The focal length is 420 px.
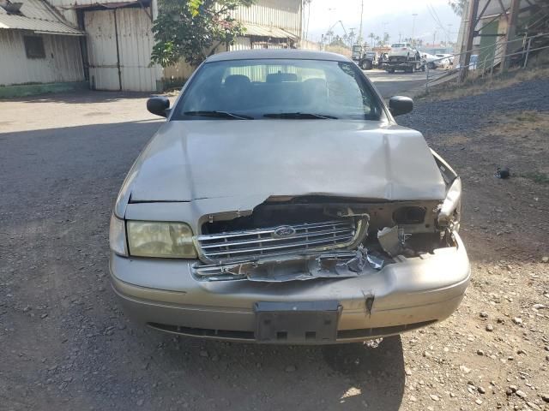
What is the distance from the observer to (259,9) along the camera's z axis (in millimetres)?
21641

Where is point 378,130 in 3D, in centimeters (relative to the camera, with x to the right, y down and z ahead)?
(68, -49, 273)

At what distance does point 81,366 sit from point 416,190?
198 centimetres

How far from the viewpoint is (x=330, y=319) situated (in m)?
1.83

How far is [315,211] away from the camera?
2123mm

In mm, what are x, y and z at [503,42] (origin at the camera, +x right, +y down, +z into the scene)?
(8199, -5839, 15023)

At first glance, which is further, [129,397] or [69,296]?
[69,296]

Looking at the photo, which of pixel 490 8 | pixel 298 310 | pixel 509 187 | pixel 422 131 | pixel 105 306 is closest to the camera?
pixel 298 310

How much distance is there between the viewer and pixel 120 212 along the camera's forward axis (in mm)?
2039

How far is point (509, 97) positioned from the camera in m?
10.2

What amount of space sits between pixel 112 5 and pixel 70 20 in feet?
8.59

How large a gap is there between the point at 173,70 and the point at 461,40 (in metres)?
19.7

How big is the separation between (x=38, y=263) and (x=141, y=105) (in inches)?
424

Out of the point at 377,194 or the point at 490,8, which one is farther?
the point at 490,8

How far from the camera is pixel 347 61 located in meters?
3.81

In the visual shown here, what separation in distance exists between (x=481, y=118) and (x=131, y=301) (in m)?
8.38

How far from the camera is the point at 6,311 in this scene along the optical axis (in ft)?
8.81

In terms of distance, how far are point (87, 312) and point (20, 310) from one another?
1.42ft

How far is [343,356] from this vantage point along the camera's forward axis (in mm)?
2340

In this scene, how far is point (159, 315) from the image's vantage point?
1923mm

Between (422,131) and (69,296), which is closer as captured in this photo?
(69,296)

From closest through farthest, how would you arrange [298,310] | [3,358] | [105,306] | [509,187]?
[298,310] < [3,358] < [105,306] < [509,187]

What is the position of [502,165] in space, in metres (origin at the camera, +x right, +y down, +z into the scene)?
(3.07, -0.54, 5.66)
